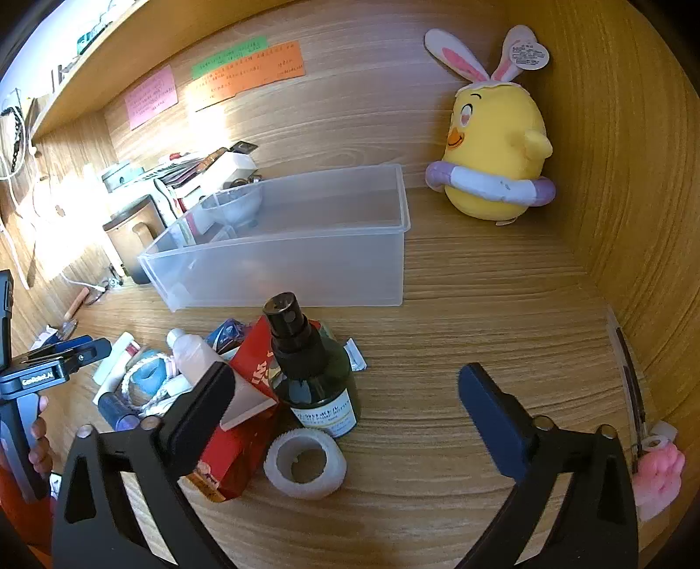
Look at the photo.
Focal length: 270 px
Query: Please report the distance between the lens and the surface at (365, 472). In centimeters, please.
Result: 12.3 cm
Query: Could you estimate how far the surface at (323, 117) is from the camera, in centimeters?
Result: 34.9 cm
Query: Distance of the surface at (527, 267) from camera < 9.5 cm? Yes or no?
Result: no
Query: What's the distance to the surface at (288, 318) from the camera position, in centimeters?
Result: 9.8 cm
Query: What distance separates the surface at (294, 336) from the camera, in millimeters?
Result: 103 mm
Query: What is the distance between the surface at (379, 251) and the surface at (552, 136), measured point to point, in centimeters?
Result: 27.1 cm
